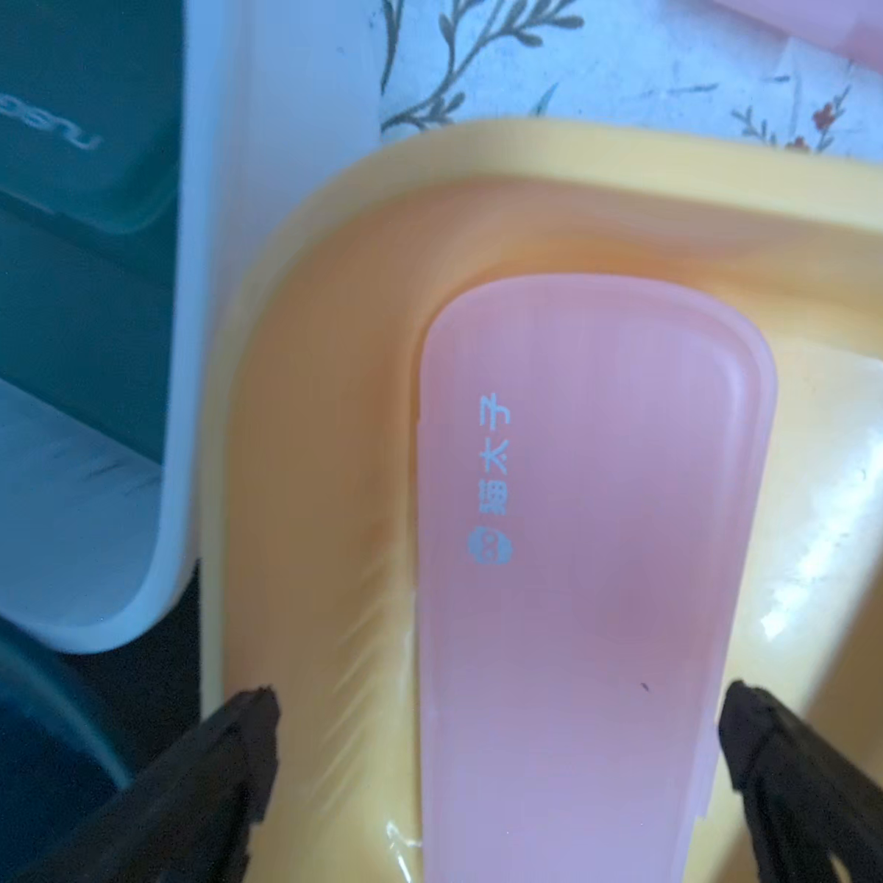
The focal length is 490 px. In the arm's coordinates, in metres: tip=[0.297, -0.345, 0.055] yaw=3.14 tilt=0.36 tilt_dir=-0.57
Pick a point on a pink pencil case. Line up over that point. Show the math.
Pink pencil case: at (592, 498)
Where the gripper would land: (552, 617)
Gap right in the image ≈ 0.009 m
Gap up in the image ≈ 0.030 m
Image right, in the arm's axes = (cos(yaw), sin(yaw)) = (cos(3.14), sin(3.14)) = (-1.000, 0.002)
Image up, in the arm's axes = (-sin(yaw), cos(yaw)) = (-0.002, -1.000)
Move = gap right × image right + gap up × image up = 0.009 × (-1.000, 0.002) + 0.030 × (-0.002, -1.000) = (-0.009, -0.030) m
Target = tip + move = (0.297, -0.345) + (-0.009, -0.030) = (0.288, -0.375) m
Length of the move = √((-0.009)² + (-0.030)²) = 0.031 m
Already lined up (within 0.02 m)? 0.031 ≥ 0.02, so no
